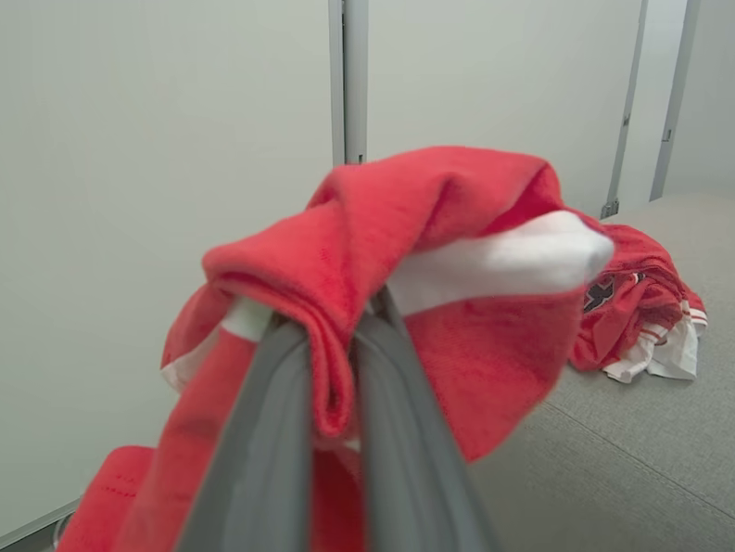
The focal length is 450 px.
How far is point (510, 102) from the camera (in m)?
1.05
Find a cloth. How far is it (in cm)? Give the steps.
Pixel: (645, 320)
Opposite edges: (630, 382), (660, 245)
Size in pixels = sqrt((660 - 630)^2 + (382 - 245)^2) = 140 px
True size ≈ 13.6 cm
Depth = focal length * true size / size in pixels = 450 * 13.6 / 140 = 43.7 cm
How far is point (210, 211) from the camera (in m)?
0.68
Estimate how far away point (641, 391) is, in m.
0.43
